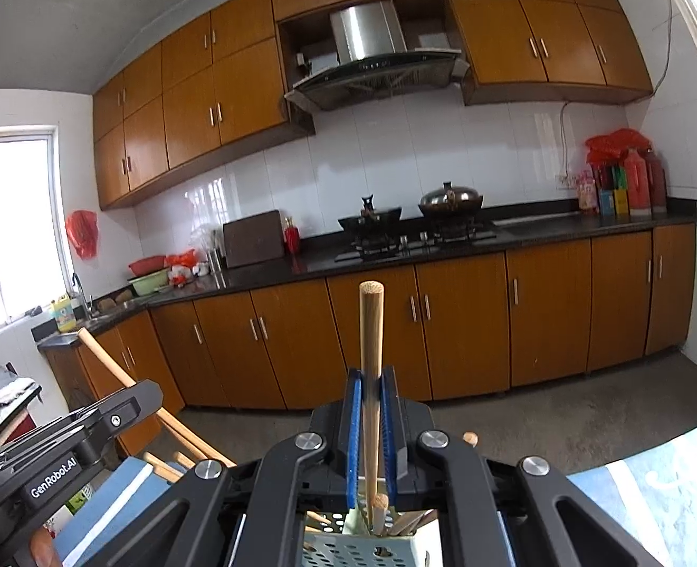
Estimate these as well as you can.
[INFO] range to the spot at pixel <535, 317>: 125cm
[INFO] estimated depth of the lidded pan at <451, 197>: 139cm
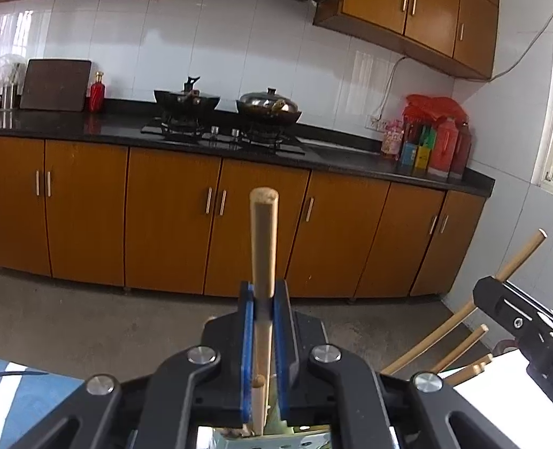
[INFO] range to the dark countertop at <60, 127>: 116cm
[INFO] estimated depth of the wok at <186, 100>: 129cm
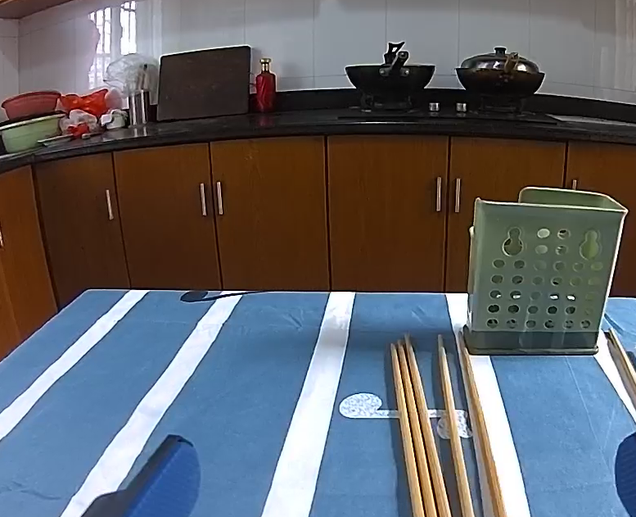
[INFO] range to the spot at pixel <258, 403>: 39cm
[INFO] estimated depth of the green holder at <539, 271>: 40cm
